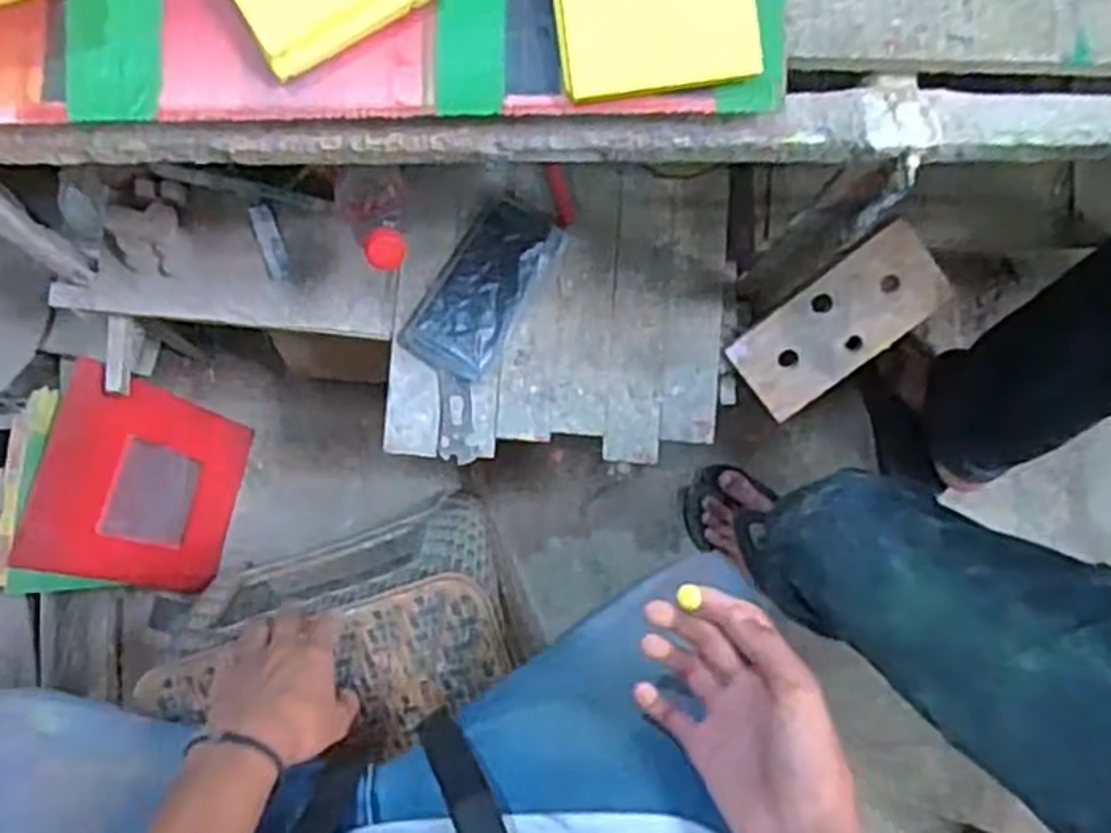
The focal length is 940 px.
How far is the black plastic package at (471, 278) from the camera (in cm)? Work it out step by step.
Opposite edges: (529, 208), (433, 368)
Real span ≈ 17.4 cm
Span in the image = √((529 - 433)² + (368 - 208)²) = 187 px
Depth = focal length × real span / span in the image = 940 × 17.4 / 187 = 87.5 cm
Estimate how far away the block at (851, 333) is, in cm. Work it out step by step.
Opposite edges: (750, 389), (931, 254)
Real span ≈ 20.8 cm
Span in the image = √((931 - 750)² + (389 - 254)²) = 226 px
Depth = focal length × real span / span in the image = 940 × 20.8 / 226 = 86.5 cm
